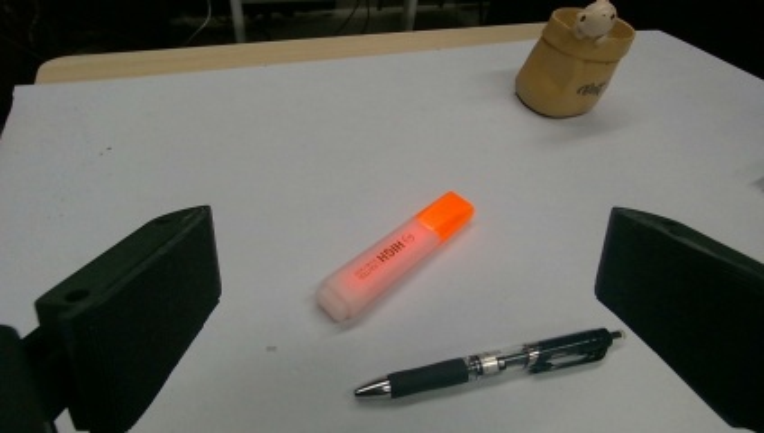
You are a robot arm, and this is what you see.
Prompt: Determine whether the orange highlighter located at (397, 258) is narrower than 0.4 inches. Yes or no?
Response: no

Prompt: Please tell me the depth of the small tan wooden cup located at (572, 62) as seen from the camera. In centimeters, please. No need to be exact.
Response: 34 centimeters

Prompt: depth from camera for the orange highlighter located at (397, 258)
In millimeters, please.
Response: 221 millimeters

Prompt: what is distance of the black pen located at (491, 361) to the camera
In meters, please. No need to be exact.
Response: 0.19 meters

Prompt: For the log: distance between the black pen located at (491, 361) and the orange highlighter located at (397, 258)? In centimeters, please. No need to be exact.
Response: 7 centimeters

